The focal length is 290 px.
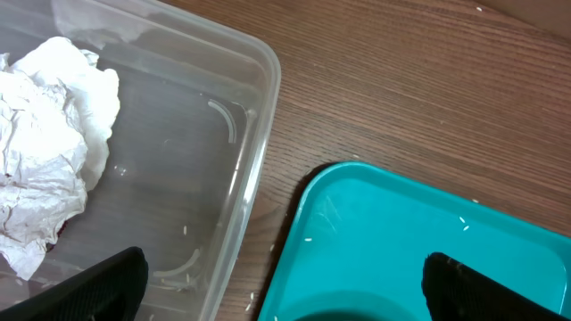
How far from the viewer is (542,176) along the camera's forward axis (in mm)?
292

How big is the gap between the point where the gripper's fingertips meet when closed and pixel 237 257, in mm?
164

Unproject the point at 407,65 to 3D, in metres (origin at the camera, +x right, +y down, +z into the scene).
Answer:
(0.116, -0.092, 0.277)

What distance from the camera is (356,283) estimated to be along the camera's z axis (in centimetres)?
25.6

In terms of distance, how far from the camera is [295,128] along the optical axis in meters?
0.257

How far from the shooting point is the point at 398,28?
0.909 feet

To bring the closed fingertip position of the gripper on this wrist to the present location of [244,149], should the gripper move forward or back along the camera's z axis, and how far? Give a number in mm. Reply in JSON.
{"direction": "forward", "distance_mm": 152}

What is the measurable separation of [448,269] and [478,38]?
0.978 feet

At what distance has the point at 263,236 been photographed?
24.8 cm

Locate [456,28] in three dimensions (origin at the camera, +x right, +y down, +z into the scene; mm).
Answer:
(169, -132, 287)

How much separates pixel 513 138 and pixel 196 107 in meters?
0.309

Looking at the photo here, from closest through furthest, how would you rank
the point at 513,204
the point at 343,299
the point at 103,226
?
the point at 103,226 → the point at 343,299 → the point at 513,204

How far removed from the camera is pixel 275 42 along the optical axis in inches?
10.17

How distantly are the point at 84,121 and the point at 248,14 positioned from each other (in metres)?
0.159

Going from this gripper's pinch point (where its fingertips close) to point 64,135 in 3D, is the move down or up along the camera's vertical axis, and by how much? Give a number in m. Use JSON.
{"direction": "up", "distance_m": 0.050}

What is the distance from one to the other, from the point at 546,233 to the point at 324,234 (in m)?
0.218

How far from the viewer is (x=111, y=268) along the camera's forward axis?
0.077 m

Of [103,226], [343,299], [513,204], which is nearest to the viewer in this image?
[103,226]

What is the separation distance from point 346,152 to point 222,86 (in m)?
0.123

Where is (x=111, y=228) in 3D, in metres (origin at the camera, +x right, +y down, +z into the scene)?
(-0.139, 0.053, 0.228)

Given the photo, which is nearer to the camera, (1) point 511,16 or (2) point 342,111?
(2) point 342,111

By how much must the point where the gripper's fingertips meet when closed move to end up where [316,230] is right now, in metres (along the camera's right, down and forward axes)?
(0.027, 0.026, 0.158)

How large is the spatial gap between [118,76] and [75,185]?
0.100 metres

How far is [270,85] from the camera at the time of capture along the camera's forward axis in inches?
9.98

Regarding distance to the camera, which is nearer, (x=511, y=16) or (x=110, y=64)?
(x=110, y=64)

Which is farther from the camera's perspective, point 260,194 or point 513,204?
point 513,204

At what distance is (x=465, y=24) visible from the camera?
0.946ft
